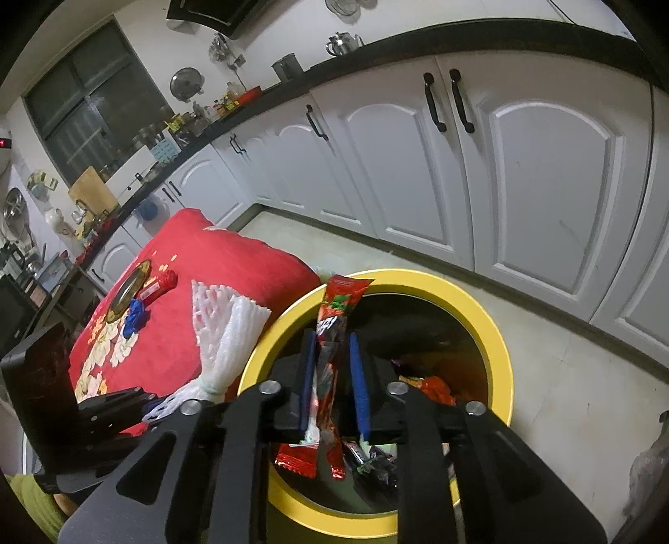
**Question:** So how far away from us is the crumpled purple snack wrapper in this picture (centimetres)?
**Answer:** I can't see the crumpled purple snack wrapper here.

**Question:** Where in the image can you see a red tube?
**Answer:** 161,285

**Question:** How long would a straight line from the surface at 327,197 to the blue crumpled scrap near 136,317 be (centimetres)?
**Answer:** approx 83.9 centimeters

